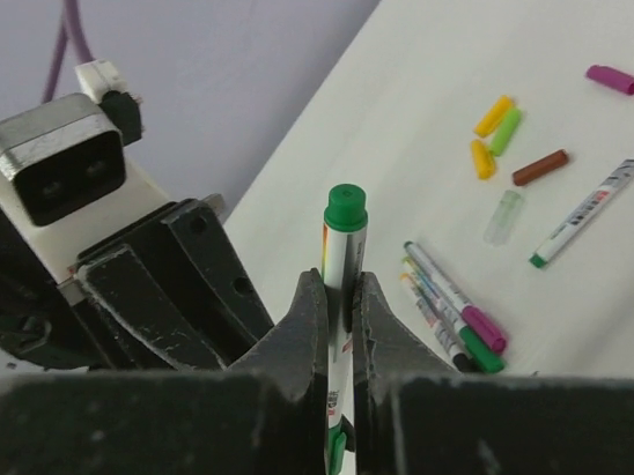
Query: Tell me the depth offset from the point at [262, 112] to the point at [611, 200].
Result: -50 centimeters
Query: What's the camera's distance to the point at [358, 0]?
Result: 77 centimeters
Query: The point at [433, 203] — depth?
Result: 45 centimeters
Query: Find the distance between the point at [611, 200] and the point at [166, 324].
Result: 28 centimeters
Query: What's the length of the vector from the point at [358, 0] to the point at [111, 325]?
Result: 71 centimeters
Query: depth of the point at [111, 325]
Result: 21 centimeters
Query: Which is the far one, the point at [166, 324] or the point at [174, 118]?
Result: the point at [174, 118]
